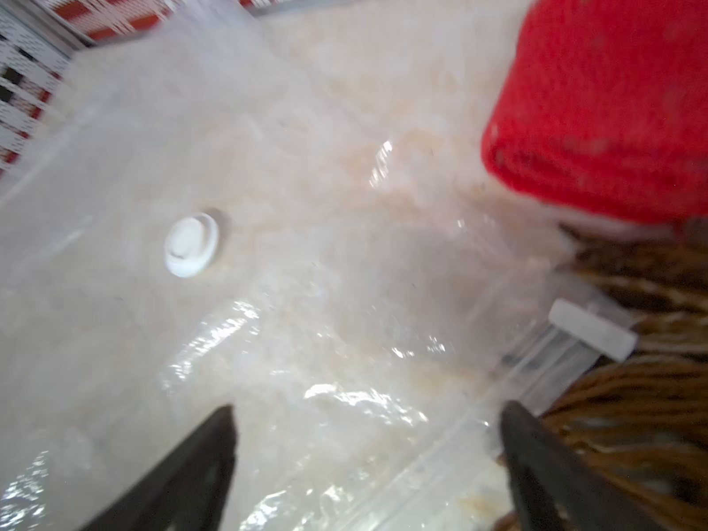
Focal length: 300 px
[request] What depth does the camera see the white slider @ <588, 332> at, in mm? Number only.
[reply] 141
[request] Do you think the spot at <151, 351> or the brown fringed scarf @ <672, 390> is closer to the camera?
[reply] brown fringed scarf @ <672, 390>
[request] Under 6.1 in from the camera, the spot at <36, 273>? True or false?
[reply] False.
